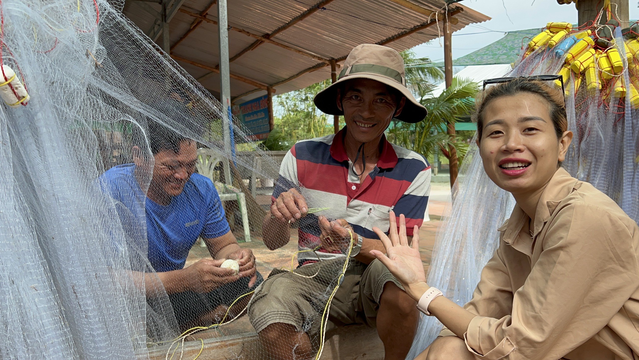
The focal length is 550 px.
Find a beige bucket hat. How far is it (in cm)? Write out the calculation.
Pixel: (373, 70)
Edges: (340, 74), (425, 109)
Size in pixels = sqrt((425 - 340)**2 + (109 - 74)**2) = 92 px
Physical size ~ 28.6 cm
Distance = focal length * physical size / size in pixels = 550 * 28.6 / 92 = 171.0 cm
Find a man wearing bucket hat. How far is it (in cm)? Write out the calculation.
Pixel: (356, 211)
Edges: (307, 357), (384, 47)
Size in pixels = sqrt((384 - 307)**2 + (357 - 47)**2) = 319 px
Physical size ~ 96.0 cm
Distance = focal length * physical size / size in pixels = 550 * 96.0 / 319 = 165.5 cm
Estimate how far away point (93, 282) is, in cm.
113.1
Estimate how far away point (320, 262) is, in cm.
158.5
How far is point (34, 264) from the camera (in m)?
1.042
